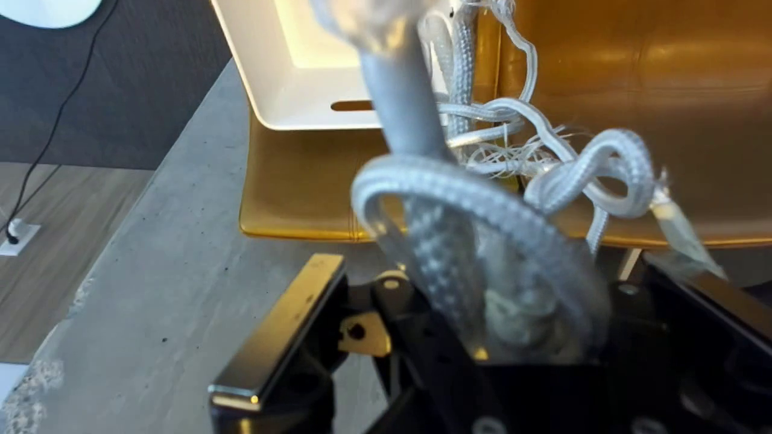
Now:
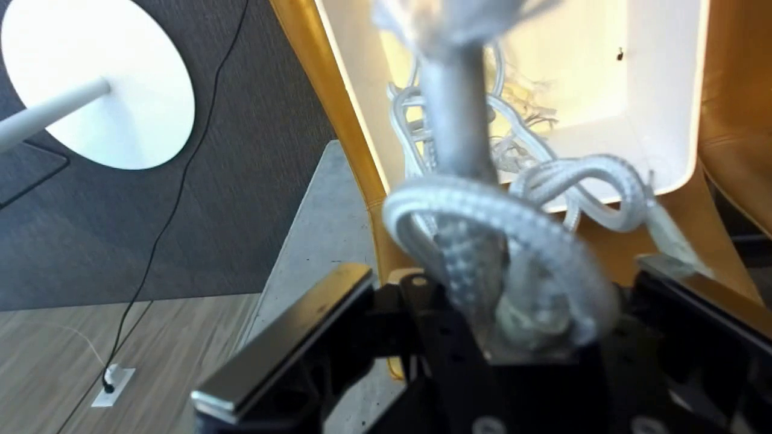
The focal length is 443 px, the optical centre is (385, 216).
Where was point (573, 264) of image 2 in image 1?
moved
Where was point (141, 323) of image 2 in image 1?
[47, 185]
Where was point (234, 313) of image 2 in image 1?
[143, 186]
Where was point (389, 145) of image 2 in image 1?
[256, 54]
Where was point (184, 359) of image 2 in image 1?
[90, 223]
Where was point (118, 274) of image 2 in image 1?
[22, 134]
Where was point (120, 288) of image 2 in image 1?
[23, 147]
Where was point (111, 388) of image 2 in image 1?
[15, 240]
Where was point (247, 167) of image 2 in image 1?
[163, 45]
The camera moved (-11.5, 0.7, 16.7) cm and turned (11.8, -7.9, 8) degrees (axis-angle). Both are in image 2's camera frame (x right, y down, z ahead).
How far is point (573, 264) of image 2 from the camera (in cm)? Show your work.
Same point in image 1: it moved, so can't triangulate
Depth: about 11.0 cm
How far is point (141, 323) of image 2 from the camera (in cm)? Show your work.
Same point in image 1: (47, 185)
Lens distortion: small
With the camera's turn undone = (47, 185) rotated by (-11.8, 7.9, -8) degrees = (135, 315)
Shift in y = 315 - 323 = -8 px, too small to triangulate
Depth: about 175.5 cm
